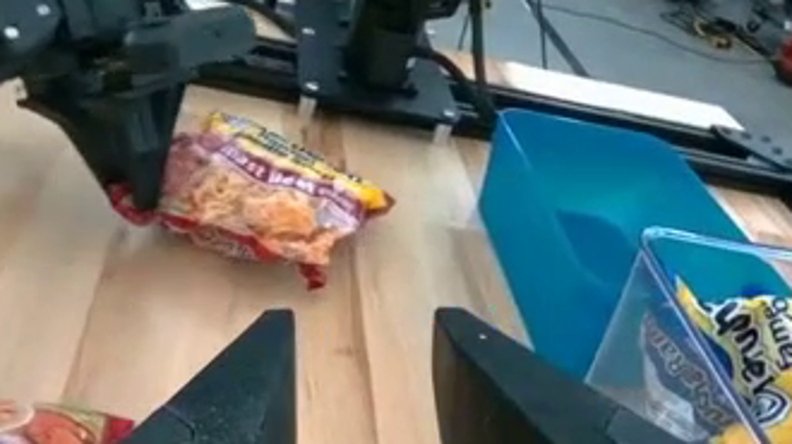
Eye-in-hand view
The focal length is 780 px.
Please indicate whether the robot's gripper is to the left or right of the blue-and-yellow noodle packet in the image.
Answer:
left
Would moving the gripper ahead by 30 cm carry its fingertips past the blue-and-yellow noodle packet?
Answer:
yes
